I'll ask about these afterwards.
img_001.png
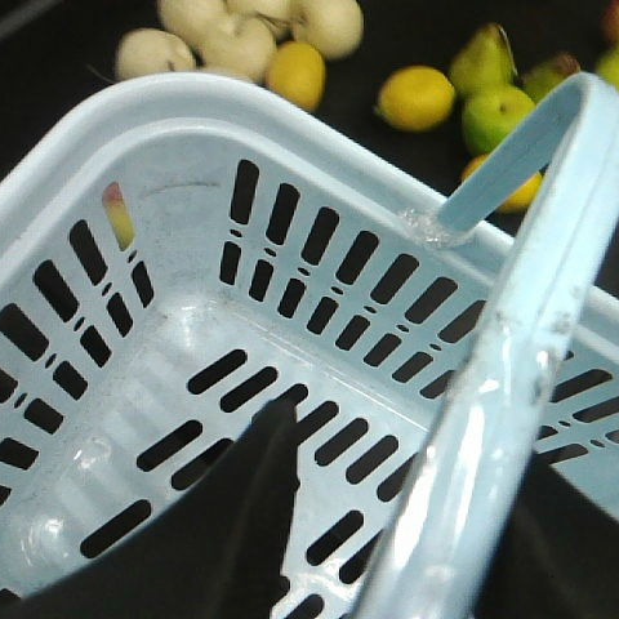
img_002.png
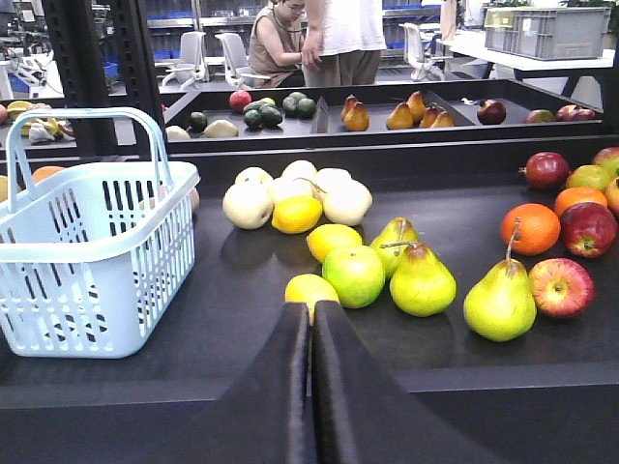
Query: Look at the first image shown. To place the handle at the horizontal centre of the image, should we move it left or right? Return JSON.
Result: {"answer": "left"}
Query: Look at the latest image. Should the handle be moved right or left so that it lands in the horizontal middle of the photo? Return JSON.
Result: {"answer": "right"}
